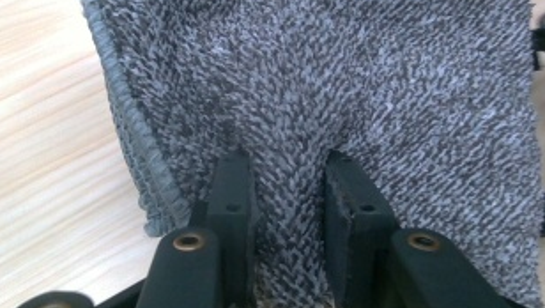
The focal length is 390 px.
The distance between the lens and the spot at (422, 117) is 105 mm.
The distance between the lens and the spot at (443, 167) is 103 mm.
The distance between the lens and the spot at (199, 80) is 103 mm.
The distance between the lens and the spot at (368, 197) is 79 mm.
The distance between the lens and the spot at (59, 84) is 192 mm.
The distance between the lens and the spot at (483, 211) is 100 mm.
